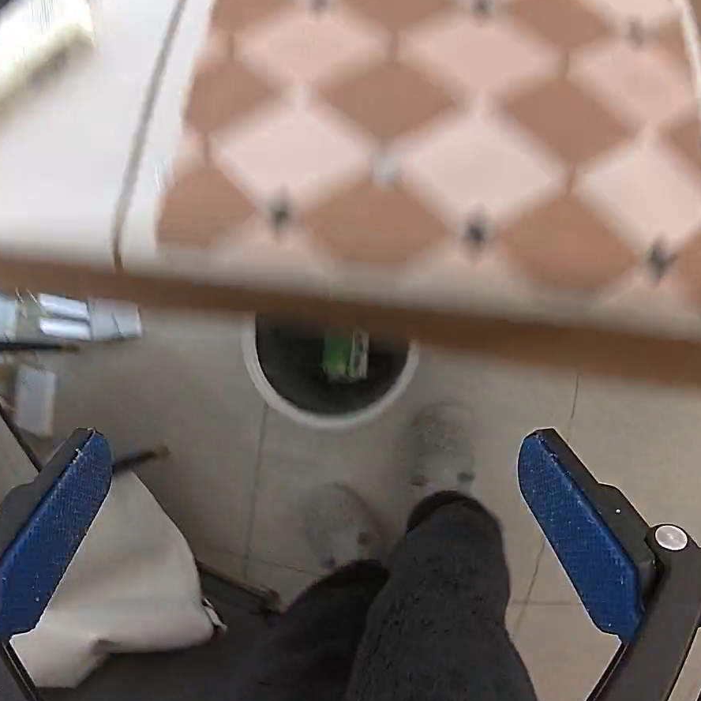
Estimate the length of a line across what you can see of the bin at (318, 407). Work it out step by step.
Actual size: about 22.6 cm
Edge pixels: (247, 366), (402, 392)
Size in the image = sqrt((402 - 247)^2 + (392 - 366)^2) = 157 px
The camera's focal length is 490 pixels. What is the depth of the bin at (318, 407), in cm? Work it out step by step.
Depth = focal length * actual size / size in the image = 490 * 22.6 / 157 = 70.5 cm
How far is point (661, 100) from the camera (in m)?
0.184
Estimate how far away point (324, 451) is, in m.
0.916
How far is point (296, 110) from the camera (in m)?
0.224
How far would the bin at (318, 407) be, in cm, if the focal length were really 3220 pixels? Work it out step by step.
Depth = focal length * actual size / size in the image = 3220 * 22.6 / 157 = 463.5 cm
